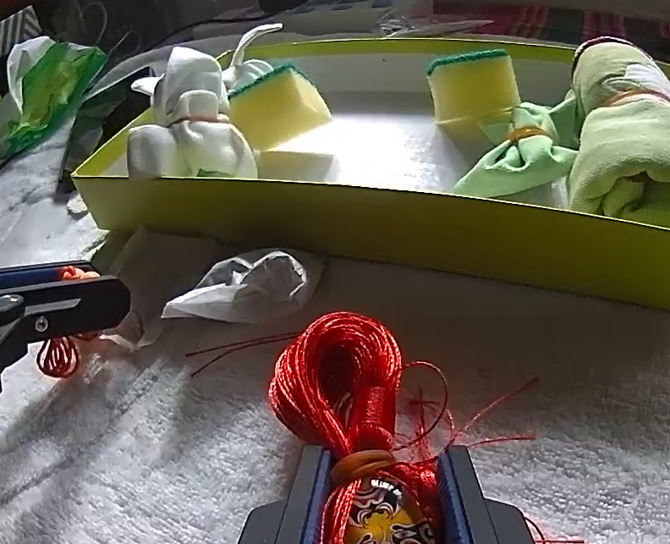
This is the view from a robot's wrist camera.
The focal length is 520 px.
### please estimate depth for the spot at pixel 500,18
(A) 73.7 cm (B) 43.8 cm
B

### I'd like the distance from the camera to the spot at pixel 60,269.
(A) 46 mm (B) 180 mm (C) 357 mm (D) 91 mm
B

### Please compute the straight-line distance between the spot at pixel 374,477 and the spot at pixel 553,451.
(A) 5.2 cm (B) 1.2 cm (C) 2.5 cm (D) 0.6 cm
A

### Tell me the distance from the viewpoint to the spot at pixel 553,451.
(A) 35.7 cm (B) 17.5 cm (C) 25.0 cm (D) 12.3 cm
D

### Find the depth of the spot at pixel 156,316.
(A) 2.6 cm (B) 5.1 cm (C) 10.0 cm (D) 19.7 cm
D

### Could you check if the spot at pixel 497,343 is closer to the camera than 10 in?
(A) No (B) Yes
B

